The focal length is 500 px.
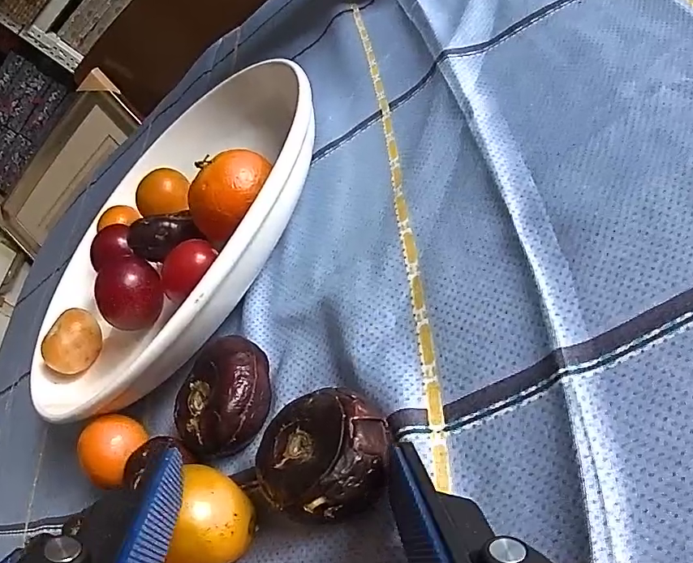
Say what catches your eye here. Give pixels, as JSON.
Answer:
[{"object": "wrinkled water chestnut", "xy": [325, 453]}]

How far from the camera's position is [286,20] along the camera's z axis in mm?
456

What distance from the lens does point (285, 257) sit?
0.753ft

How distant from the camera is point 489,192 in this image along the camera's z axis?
168 millimetres

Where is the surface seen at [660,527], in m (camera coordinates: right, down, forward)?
(0.069, 0.049, 0.082)

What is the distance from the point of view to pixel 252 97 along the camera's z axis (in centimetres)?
31.5

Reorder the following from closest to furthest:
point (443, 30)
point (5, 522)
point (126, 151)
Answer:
point (443, 30), point (5, 522), point (126, 151)

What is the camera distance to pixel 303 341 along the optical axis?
0.190 m

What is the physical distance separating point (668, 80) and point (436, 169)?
9.9 cm

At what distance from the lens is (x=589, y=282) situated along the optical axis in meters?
0.127

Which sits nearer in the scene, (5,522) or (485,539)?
(485,539)

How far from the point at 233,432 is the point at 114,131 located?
124.4cm

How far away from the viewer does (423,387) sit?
0.471ft

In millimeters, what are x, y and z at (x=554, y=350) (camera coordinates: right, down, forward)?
(55, 17, 122)

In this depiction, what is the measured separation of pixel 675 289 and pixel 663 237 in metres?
0.017

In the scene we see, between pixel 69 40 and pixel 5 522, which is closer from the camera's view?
pixel 5 522

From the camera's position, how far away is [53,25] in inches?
40.82

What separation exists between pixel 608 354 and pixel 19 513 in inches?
15.29
